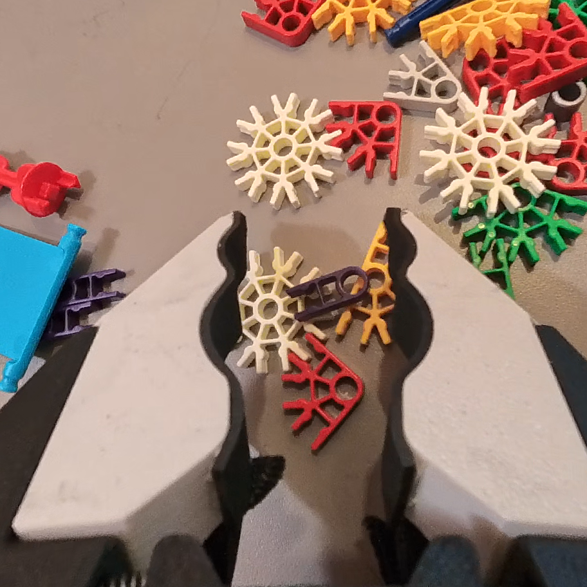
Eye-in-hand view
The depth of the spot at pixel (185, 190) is 17.6 cm.
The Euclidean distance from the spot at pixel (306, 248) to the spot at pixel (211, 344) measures 7.6 cm.
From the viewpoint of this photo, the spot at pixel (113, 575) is 6.5 cm away.
